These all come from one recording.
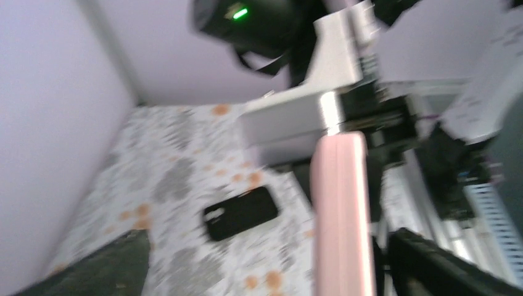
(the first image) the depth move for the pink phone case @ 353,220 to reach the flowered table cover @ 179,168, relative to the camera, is farther
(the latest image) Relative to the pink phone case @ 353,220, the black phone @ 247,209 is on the left in the image.
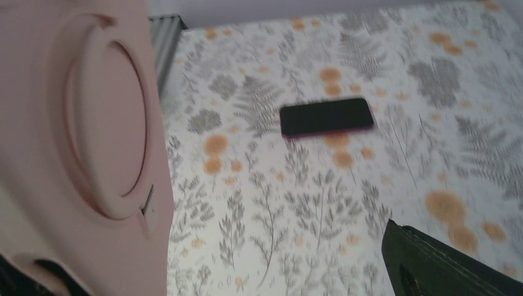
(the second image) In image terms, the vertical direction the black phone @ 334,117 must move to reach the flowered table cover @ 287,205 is down.
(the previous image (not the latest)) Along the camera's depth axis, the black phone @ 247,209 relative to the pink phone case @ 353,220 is farther.
